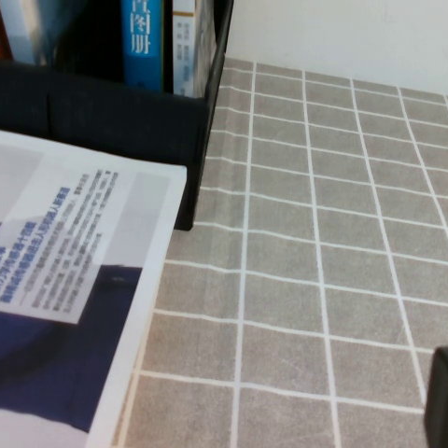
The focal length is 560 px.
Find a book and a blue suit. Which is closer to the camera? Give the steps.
Book: pixel (141, 14), depth ~ 32.4 cm
Blue suit: pixel (39, 368), depth ~ 22.0 cm
Comparison: 22.0 < 32.4
Closer to the camera: blue suit
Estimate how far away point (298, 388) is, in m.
0.293
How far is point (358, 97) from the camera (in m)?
0.555
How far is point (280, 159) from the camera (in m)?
0.449
